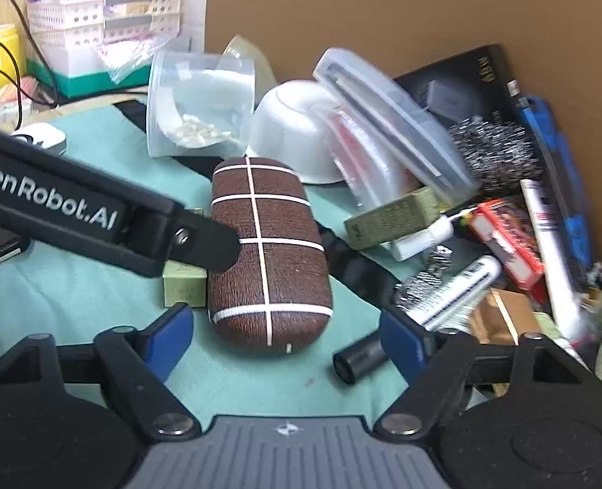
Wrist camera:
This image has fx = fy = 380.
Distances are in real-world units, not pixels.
Please determine how far apart the spot at pixel [422, 100] and the spot at pixel [256, 196] are. 16.4 cm.
Along the viewing direction, how far away is the spot at pixel [270, 63]? 42.4 cm.
Next, the distance between the spot at pixel [64, 340] and the spot at pixel [274, 193]. 14.2 cm.
